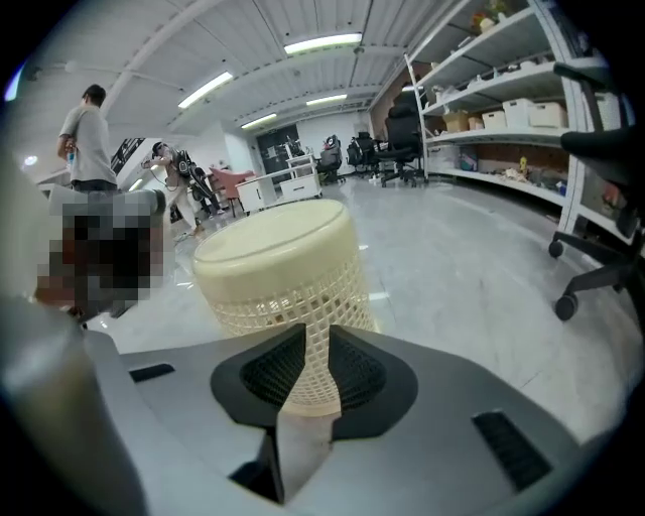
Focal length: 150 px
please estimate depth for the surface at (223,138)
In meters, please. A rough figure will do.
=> Around 3.53m.
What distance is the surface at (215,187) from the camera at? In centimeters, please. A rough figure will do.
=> It's about 407cm away.
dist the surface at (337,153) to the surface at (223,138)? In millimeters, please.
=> About 3539mm apart.
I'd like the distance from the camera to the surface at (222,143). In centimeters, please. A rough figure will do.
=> Roughly 360cm from the viewpoint.
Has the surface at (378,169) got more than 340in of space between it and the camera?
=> no
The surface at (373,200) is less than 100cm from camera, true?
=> no
